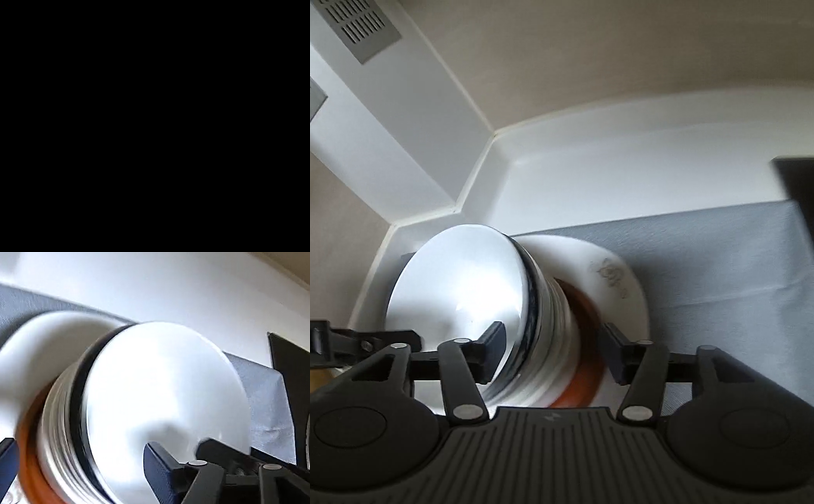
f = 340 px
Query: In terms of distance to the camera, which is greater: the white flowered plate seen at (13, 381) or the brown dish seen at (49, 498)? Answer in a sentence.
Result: Comparing the white flowered plate seen at (13, 381) with the brown dish seen at (49, 498), the object at greater depth is the white flowered plate.
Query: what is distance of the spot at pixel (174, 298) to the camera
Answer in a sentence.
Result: The spot at pixel (174, 298) sits 15.9 in from the camera.
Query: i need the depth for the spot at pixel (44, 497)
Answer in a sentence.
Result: From the lens, the spot at pixel (44, 497) is about 8.0 in away.
